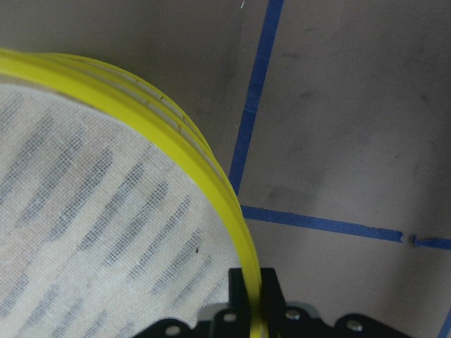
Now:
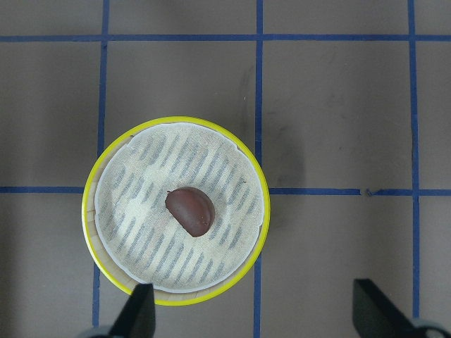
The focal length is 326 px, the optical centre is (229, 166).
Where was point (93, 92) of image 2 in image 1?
out of view
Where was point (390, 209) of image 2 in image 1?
[435, 270]
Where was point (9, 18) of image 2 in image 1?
out of view
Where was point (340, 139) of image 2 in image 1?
[402, 139]
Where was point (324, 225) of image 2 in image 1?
[326, 281]
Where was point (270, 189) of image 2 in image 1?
[251, 208]
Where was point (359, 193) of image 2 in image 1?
[399, 239]
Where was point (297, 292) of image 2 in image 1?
out of view
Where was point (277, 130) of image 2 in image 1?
[293, 97]
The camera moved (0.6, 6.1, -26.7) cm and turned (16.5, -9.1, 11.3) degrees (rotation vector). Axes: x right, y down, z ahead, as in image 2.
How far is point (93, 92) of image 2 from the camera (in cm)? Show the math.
In image 1: out of view, so can't triangulate
Estimated depth ≈ 50.9 cm
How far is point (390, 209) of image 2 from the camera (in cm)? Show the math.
In image 1: (435, 270)
Lens distortion: small
Corrected for the turn = (435, 270) rotated by (-16.5, 9.1, -11.3) degrees = (588, 347)
Shift in x = 588 − 390 = 198 px
Pixels from centre = 588 − 229 = 359 px
Depth = (focal length × move right − pixels from centre × move ahead) / shift = (326 × 0.6 − 359 × (-26.7)) / 198 = (195.6 − (-9585.3)) / 198 = 9780.9 / 198 = 49.4 cm
